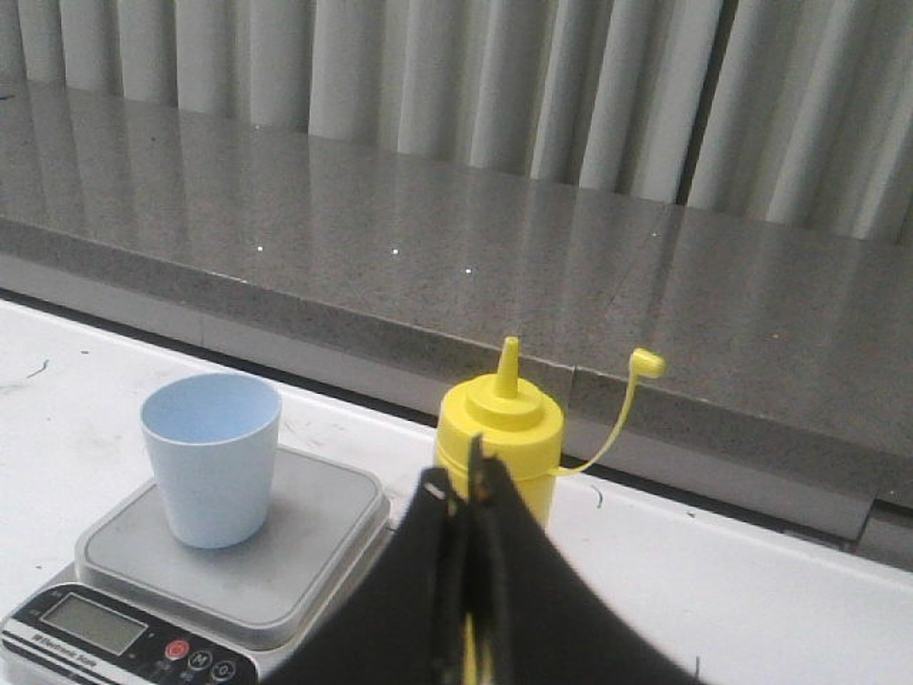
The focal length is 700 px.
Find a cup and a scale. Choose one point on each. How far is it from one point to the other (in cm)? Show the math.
Cup: at (210, 424), depth ~ 42.0 cm
Scale: at (147, 607), depth ~ 39.1 cm
Gap in the image plane ~ 9.9 cm
Depth gap = 42.0 - 39.1 = 2.9 cm
Total distance = sqrt(gap in the image plane**2 + depth gap**2) = sqrt(9.9**2 + 2.9**2) = 10.3 cm
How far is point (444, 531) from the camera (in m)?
0.09
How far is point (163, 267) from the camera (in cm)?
66.1
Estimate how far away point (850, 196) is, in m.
1.03
